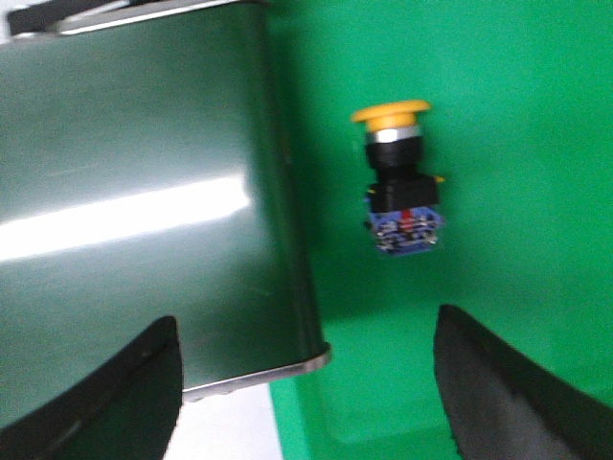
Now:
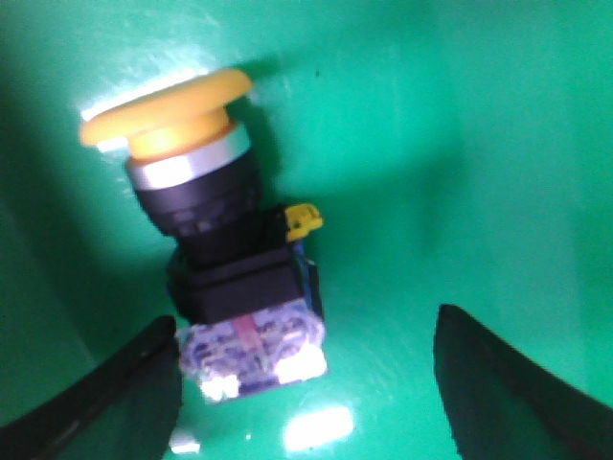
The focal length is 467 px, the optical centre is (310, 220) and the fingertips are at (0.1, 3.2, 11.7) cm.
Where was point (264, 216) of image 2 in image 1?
[420, 174]
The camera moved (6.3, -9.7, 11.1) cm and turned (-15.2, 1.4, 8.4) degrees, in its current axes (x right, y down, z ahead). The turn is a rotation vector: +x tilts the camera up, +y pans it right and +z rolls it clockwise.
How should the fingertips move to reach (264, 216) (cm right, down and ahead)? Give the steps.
Same point in image 1: (420, 174)
Lens distortion: small
Corrected for the turn = (420, 174) rotated by (15.2, -1.4, -8.4) degrees = (397, 27)
Disparity in y = 27 - 216 = -189 px
Pixels from centre = 27 - 220 = -193 px
Depth = (focal length * move down - pixels from centre * move ahead) / disparity = (467 * (-9.7) - (-193) * 11.1) / (-189) = (-4529.9 - (-2142.3)) / (-189) = -2387.6 / (-189) = 12.6 cm
Right of the camera = (x - centre x) * depth / focal length = (264 - 310) * 12.6 / 467 = -1.2 cm
Down from the camera = (y - centre y) * depth / focal length = (216 - 220) * 12.6 / 467 = -0.1 cm
Offset = (right, down, depth) - fingertips = (-1.2, -0.1, 12.6) - (0.1, 3.2, 11.7) = (-1.3, -3.3, 0.9) cm
Between the fingers? no
